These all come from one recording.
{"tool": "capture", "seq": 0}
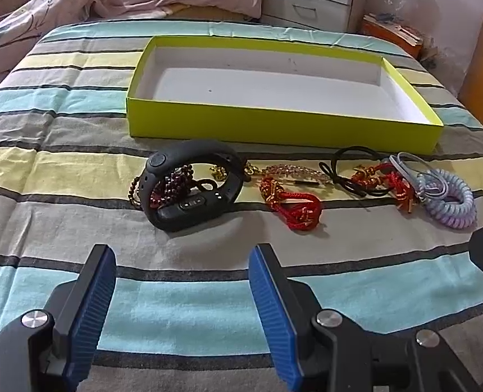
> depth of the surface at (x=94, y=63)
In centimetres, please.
Looks like 35 cm.
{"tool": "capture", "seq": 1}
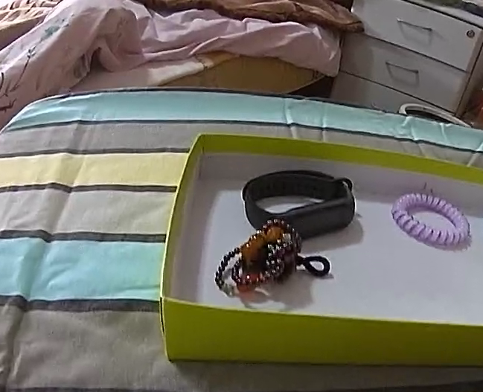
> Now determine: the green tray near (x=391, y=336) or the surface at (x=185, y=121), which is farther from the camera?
The surface at (x=185, y=121) lies farther out.
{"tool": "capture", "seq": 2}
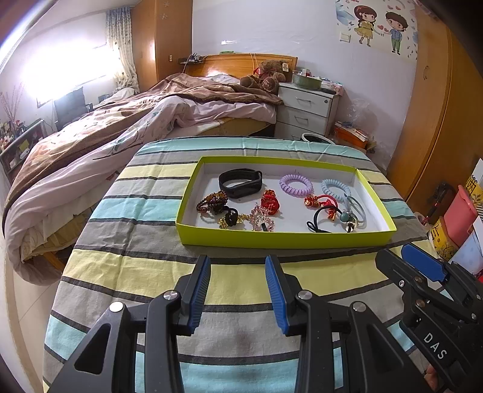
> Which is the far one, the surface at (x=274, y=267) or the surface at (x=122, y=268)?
It's the surface at (x=122, y=268).
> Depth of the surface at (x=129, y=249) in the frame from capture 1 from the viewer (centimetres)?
Close to 24 cm.
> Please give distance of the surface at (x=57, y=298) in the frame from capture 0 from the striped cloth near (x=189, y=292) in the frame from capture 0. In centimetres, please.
I get 10 cm.
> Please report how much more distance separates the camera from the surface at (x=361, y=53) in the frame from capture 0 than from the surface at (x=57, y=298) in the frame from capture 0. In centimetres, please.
29 cm farther.
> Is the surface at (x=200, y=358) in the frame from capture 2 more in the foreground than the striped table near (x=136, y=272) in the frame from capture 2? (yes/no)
Yes.
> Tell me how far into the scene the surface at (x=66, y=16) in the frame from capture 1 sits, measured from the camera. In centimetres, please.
It's about 66 cm away.
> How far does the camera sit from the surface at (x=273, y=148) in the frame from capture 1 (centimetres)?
Roughly 29 cm from the viewpoint.
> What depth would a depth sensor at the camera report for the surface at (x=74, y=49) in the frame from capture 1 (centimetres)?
Around 67 cm.
